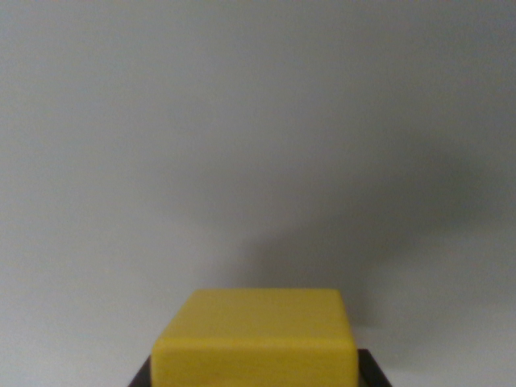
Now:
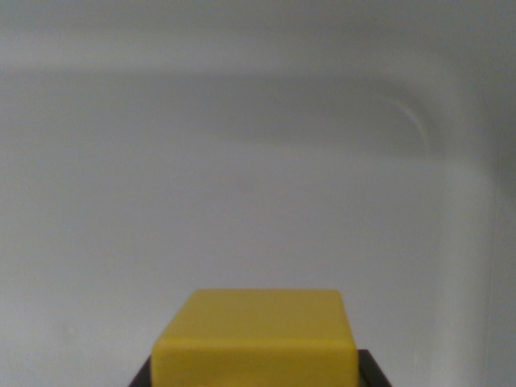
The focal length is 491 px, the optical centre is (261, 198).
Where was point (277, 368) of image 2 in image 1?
moved
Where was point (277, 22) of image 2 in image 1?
out of view
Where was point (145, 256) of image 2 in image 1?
[7, 248]
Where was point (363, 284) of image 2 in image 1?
[416, 297]
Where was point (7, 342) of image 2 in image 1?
out of view
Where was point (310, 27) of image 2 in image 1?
out of view
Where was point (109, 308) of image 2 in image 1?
out of view
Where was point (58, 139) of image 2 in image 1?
out of view
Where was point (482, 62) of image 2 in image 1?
out of view
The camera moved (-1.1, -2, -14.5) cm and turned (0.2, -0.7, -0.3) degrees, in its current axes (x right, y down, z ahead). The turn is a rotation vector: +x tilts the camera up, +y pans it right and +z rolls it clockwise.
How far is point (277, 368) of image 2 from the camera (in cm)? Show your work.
Same point in image 1: it moved, so can't triangulate
Estimated depth ≈ 10.4 cm
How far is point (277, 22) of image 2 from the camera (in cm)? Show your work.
Same point in image 1: out of view, so can't triangulate
Estimated depth ≈ 29.4 cm
